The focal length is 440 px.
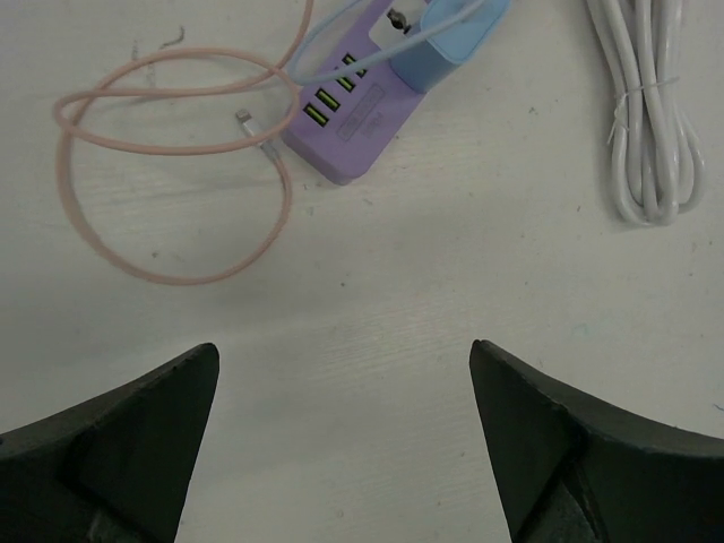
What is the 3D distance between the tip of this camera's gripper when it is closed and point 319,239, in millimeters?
113

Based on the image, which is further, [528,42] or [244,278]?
[528,42]

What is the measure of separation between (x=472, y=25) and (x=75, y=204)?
206mm

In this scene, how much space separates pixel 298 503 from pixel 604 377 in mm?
223

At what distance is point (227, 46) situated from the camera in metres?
0.228

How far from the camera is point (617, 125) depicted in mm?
286

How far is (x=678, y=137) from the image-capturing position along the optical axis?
28.8 centimetres

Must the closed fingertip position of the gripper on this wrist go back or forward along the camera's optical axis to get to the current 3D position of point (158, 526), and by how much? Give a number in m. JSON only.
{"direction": "back", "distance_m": 0.045}

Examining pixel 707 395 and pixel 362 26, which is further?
pixel 707 395

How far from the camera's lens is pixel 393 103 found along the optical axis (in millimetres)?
221

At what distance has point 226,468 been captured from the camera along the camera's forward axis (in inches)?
9.96

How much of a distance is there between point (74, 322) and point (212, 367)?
0.132 m

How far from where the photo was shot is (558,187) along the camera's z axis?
281mm

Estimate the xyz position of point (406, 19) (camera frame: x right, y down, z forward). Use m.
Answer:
(0.019, -0.128, 0.219)

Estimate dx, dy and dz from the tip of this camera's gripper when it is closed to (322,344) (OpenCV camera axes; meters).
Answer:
(-0.019, 0.016, 0.109)

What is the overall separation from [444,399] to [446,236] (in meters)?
0.103

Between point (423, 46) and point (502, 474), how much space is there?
0.540ft

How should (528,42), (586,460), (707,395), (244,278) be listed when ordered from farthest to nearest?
(707,395) → (528,42) → (244,278) → (586,460)

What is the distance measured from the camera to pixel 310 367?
0.257 meters

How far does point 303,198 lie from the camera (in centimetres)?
24.5

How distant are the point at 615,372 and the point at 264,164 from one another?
0.899 ft

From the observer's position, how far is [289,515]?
26.5 cm

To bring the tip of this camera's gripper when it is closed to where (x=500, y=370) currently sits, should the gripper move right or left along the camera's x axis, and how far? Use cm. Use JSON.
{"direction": "right", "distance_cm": 4.3}

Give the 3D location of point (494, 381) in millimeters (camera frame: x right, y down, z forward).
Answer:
(35, 29, 121)

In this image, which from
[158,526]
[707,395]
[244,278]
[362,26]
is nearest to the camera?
[158,526]

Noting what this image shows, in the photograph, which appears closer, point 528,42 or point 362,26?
point 362,26

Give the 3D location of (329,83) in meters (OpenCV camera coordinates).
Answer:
(-0.019, -0.093, 0.213)
